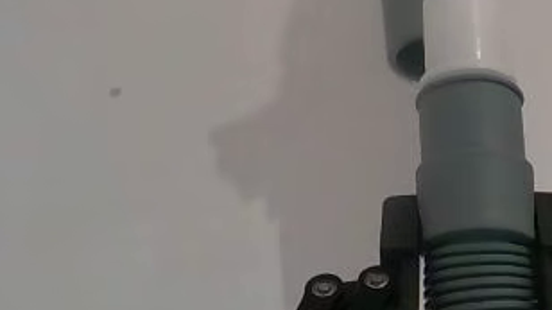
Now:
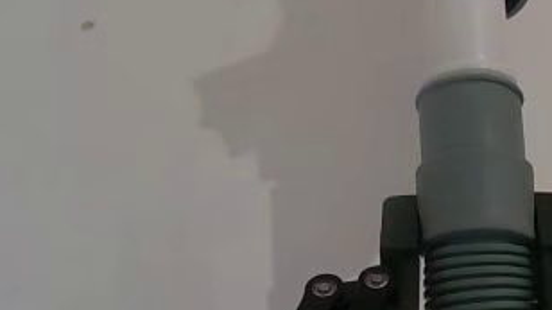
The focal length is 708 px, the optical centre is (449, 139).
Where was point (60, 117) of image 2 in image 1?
[95, 176]
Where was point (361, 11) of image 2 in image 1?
[347, 64]
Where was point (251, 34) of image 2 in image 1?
[254, 92]
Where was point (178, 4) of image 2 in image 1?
[189, 69]
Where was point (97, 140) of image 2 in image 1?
[128, 194]
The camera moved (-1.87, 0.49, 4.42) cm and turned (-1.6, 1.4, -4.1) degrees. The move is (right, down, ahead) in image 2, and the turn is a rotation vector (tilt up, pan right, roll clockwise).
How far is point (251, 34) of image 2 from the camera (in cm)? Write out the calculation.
Match in image 1: (254, 92)
Lens distortion: small
With the camera's turn undone = (254, 92) rotated by (1.6, -1.4, 4.1) degrees = (239, 57)
Parallax in y = 57 - 34 = 23 px
Pixels from centre = 57 - 139 = -82 px
Depth = (focal length * move down - pixels from centre * move ahead) / parallax = (708 * 0.49 - (-82) * 4.42) / 23 = (346.92 - (-362.44)) / 23 = 709.36 / 23 = 30.8 cm
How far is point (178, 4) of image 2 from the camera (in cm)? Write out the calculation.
Match in image 1: (189, 69)
Lens distortion: small
With the camera's turn undone = (189, 69) rotated by (1.6, -1.4, 4.1) degrees = (175, 29)
Parallax in y = 29 - 4 = 25 px
Pixels from centre = 29 - 139 = -110 px
Depth = (focal length * move down - pixels from centre * move ahead) / parallax = (708 * 0.49 - (-110) * 4.42) / 25 = (346.92 - (-486.2)) / 25 = 833.12 / 25 = 33.3 cm
